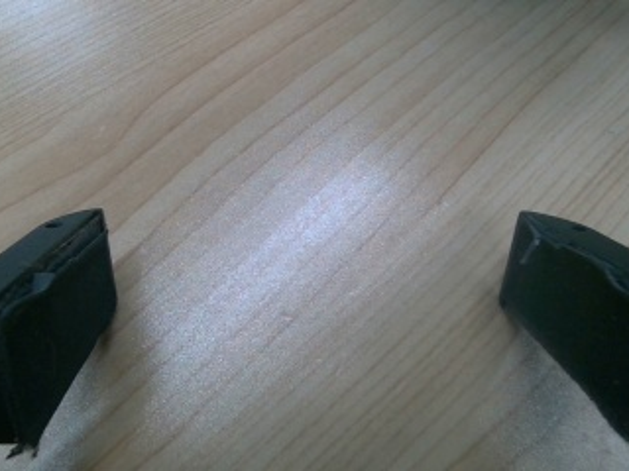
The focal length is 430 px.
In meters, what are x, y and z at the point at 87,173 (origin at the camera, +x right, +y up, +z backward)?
(-0.060, 0.016, -0.107)

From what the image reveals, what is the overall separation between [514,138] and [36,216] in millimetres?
129

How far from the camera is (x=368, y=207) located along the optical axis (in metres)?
0.111

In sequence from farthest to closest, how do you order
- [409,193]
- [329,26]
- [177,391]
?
[329,26], [409,193], [177,391]

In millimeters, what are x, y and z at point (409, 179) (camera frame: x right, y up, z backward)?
(25, 15, -115)

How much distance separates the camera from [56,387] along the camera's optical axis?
64 millimetres

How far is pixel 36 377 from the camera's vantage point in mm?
59

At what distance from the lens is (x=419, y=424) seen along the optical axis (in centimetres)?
9.1

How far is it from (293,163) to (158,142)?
3.7 cm

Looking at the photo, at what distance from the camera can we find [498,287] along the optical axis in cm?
10.6

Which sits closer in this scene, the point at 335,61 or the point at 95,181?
the point at 95,181

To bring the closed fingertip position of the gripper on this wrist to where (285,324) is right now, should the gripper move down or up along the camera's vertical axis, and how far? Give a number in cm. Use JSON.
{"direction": "down", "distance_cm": 1.8}

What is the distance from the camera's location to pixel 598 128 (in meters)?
0.128

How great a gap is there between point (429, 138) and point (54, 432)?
0.379 feet

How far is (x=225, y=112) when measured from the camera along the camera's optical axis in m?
0.119

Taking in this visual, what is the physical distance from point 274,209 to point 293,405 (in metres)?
0.047

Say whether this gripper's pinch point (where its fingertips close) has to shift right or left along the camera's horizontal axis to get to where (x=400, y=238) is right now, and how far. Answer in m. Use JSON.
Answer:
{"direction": "right", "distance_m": 0.020}

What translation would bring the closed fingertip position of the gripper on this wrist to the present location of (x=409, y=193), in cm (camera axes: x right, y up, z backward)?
(2.4, 1.3, -0.2)

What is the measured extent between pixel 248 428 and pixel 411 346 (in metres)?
0.040

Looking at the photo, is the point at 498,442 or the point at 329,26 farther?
the point at 329,26

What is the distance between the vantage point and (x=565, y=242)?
0.076 m

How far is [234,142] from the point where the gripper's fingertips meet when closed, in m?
0.036

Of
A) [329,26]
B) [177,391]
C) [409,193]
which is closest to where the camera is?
[177,391]

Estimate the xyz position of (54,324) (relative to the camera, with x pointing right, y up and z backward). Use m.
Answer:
(-0.041, -0.014, -0.064)

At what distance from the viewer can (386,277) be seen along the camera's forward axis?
104 millimetres

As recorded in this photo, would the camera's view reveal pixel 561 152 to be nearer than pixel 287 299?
No

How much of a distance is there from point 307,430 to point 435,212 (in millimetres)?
61
